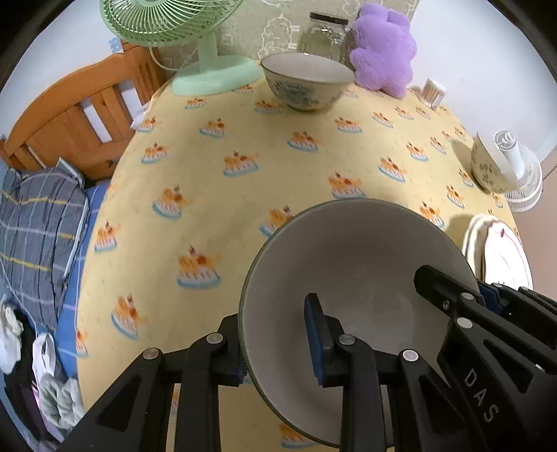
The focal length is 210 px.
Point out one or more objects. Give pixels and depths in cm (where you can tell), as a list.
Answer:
- green fan (173,27)
- counter (226,194): 19.5 cm
- big bowl (348,278): 13.4 cm
- floral bowl (308,83): 18.4 cm

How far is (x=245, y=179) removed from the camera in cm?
20.3

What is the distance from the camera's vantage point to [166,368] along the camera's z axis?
63 millimetres

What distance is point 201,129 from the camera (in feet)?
0.757

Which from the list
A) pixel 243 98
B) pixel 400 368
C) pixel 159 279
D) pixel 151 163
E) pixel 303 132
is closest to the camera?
pixel 400 368

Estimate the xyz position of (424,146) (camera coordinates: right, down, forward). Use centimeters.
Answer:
(23.1, -15.6, 26.2)

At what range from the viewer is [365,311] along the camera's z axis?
0.134 m

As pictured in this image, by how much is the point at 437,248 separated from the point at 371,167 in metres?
0.154

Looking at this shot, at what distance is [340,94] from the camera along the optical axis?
0.212 metres

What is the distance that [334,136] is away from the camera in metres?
0.241

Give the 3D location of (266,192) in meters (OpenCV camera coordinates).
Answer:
(-0.014, -0.048, 0.199)

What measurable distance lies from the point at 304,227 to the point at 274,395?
79mm

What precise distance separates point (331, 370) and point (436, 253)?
3.63 inches

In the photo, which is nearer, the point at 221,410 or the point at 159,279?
the point at 221,410

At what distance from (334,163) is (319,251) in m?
0.142

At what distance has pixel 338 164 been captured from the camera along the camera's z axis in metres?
0.221

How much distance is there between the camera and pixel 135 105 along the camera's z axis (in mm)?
377

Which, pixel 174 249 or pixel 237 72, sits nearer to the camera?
pixel 174 249
